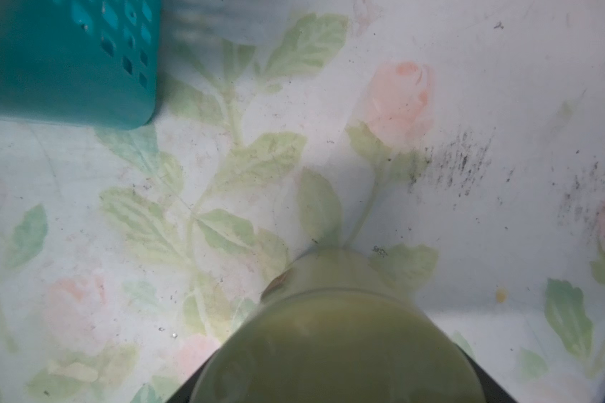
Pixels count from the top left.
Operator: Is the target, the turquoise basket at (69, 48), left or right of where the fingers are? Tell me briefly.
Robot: Aligning the TCP with the turquoise basket at (69, 48) requires a shift to the left.
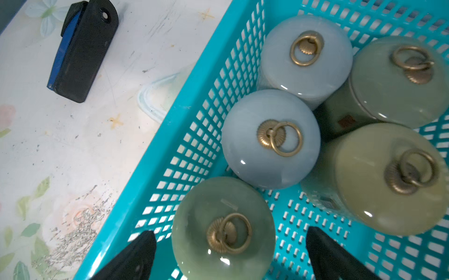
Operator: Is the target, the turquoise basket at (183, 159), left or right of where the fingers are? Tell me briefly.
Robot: Aligning the TCP with the turquoise basket at (183, 159) requires a shift to the left.
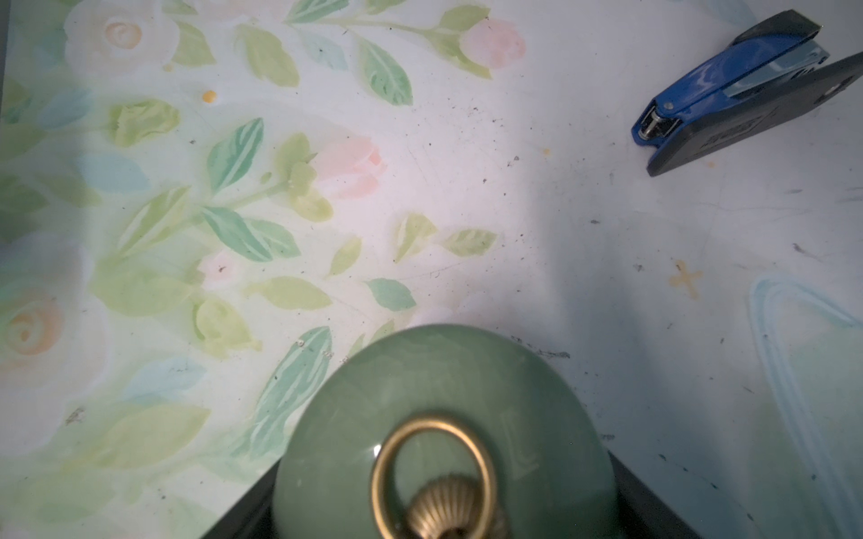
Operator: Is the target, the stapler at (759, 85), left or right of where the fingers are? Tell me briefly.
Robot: Aligning the TCP with the stapler at (759, 85) requires a shift to the right.
